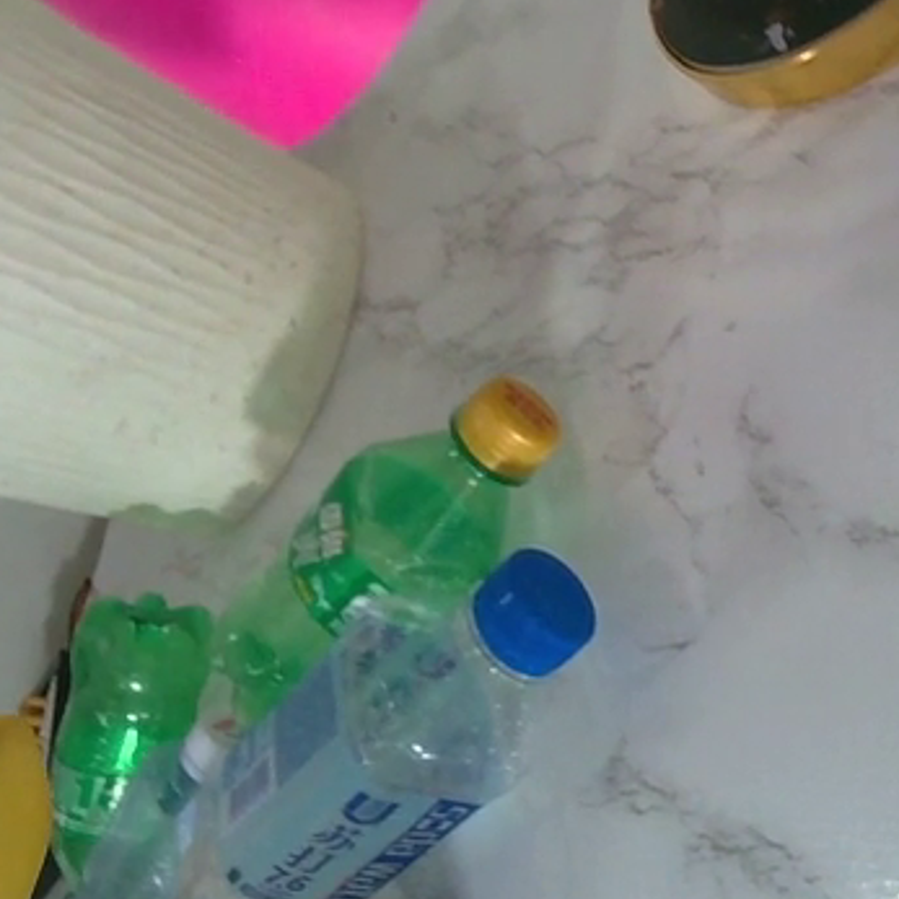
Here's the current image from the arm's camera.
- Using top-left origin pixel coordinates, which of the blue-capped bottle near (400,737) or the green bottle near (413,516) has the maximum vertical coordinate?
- the blue-capped bottle
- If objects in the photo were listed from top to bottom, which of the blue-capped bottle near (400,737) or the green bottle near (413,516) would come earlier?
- the green bottle
